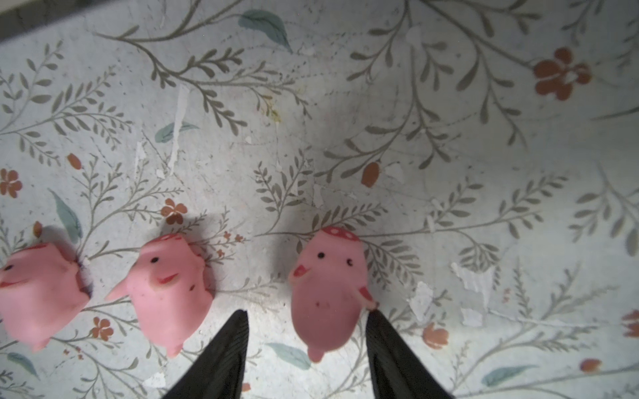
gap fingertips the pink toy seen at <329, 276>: 2.5 centimetres.
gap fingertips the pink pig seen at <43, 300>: 13.4 centimetres.
